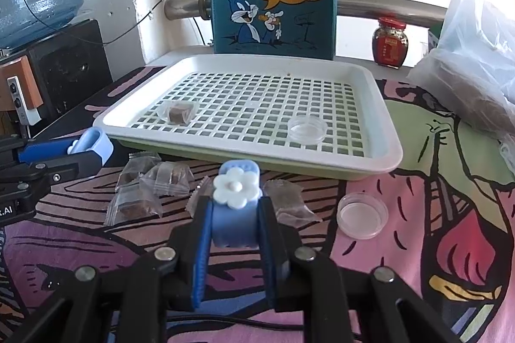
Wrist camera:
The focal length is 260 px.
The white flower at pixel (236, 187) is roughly 2.0 cm across.
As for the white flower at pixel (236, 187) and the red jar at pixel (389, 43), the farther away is the red jar.
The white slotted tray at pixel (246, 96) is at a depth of 35.4 cm.
